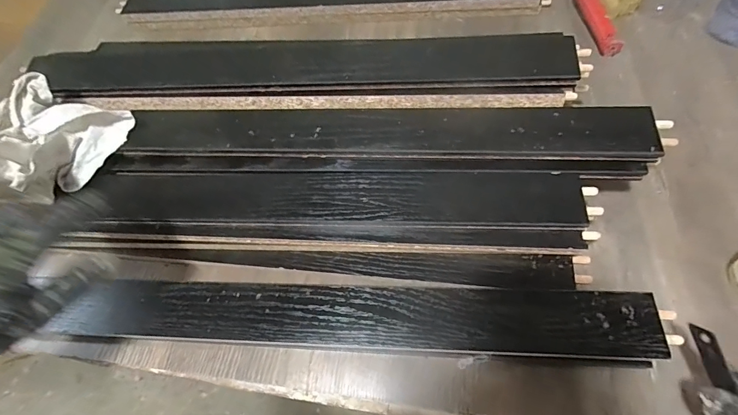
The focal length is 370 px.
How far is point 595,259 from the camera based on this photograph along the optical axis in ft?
1.20

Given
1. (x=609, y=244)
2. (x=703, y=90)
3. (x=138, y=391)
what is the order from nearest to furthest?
1. (x=609, y=244)
2. (x=703, y=90)
3. (x=138, y=391)

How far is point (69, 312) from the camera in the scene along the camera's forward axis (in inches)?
14.47

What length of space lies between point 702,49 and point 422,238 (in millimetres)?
464

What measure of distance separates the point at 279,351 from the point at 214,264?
0.13 metres

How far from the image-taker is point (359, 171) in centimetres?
37.0

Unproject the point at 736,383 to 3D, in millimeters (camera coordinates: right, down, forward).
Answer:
(260, 124, 260)

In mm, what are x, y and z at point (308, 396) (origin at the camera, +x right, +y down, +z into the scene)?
(-59, 183, 354)

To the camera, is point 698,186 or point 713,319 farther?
point 698,186

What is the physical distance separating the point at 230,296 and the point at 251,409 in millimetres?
934

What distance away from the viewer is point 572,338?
0.32m

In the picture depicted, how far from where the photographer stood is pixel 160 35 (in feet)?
1.93

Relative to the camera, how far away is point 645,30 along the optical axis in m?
0.50

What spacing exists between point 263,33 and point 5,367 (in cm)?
157.4

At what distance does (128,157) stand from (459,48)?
0.38 meters

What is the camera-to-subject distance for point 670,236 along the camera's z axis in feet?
1.20

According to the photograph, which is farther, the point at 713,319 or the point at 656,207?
the point at 656,207

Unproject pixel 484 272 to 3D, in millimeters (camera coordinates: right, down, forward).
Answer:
(114, 64, 360)

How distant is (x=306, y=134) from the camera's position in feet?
1.25

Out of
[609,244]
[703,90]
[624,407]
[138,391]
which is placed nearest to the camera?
[624,407]

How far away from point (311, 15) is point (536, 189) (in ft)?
1.36

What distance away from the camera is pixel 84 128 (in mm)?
391

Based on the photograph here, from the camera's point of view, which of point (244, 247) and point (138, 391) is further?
point (138, 391)
